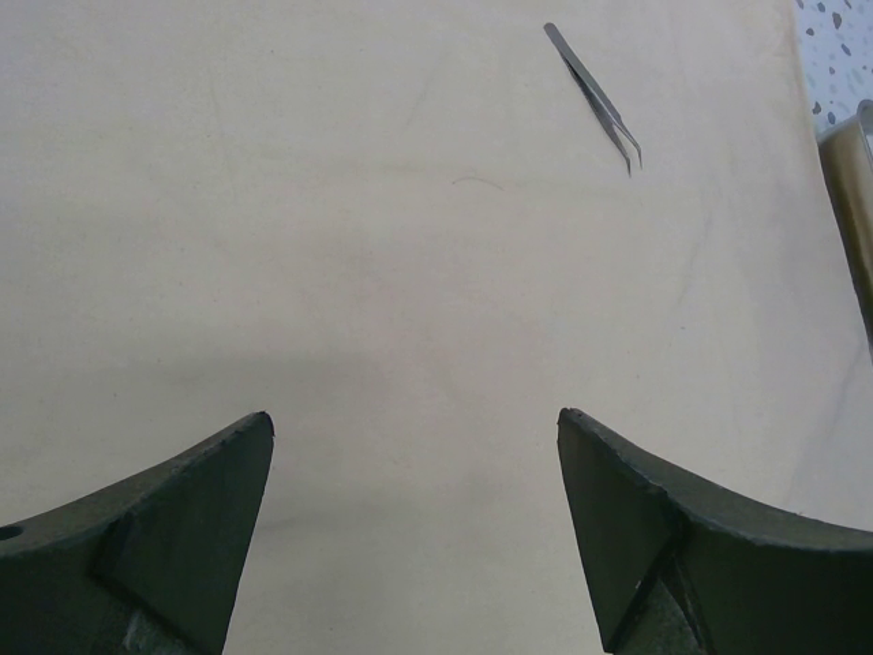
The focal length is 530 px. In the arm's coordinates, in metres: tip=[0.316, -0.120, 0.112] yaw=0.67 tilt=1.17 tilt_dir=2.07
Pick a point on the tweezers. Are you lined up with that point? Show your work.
Tweezers: pixel (604, 109)
Going straight down, the gripper lands at: (338, 445)
Offset right in the image ≈ 0.168 m
Offset up in the image ≈ 0.231 m
Image right, in the arm's axes = (cos(yaw), sin(yaw)) = (cos(0.67), sin(0.67)) = (0.784, 0.621)
Image up, in the arm's axes = (-sin(yaw), cos(yaw)) = (-0.621, 0.784)
Move = offset right × image right + offset up × image up = 0.168 × (0.784, 0.621) + 0.231 × (-0.621, 0.784) = (-0.012, 0.285) m
Goal = tip + move = (0.316, -0.120) + (-0.012, 0.285) = (0.304, 0.165) m
Distance to move = √((-0.012)² + 0.285²) = 0.285 m
Lined up (within 0.02 m)? 0.285 ≥ 0.02, so no
